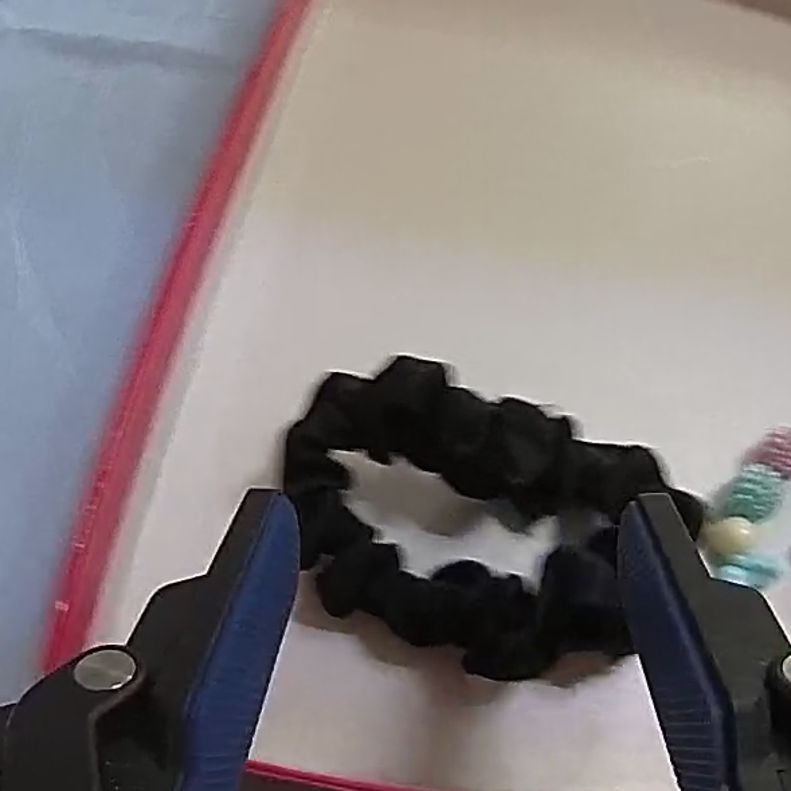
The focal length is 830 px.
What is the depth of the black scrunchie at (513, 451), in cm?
16.6
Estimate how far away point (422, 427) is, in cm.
15.6
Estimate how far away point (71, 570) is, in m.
0.13
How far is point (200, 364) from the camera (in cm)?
18.3
